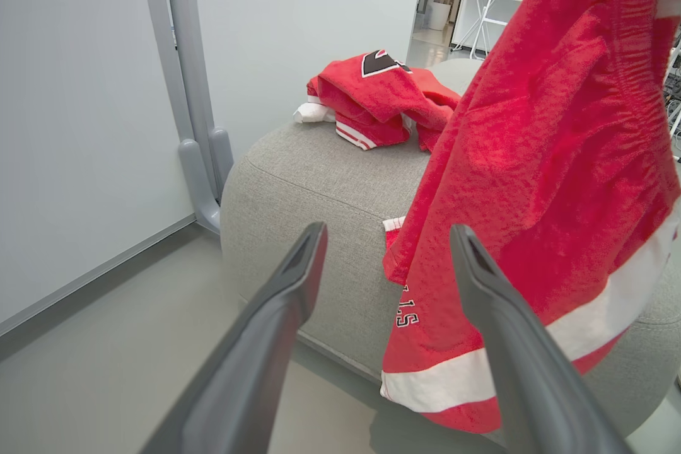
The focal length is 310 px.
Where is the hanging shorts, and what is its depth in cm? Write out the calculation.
Location: (543, 208)
Endpoints: (437, 142), (660, 272)
Size in the image = √((660 − 437)² + (272 − 142)²) = 258 px
Actual size ≈ 16.1 cm
Distance = focal length × actual size / size in the image = 310 × 16.1 / 258 = 19.3 cm
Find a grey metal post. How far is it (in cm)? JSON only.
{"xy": [193, 113], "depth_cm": 59.0}
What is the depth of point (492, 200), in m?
0.19
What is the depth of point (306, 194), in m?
0.36
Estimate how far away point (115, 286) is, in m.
0.59
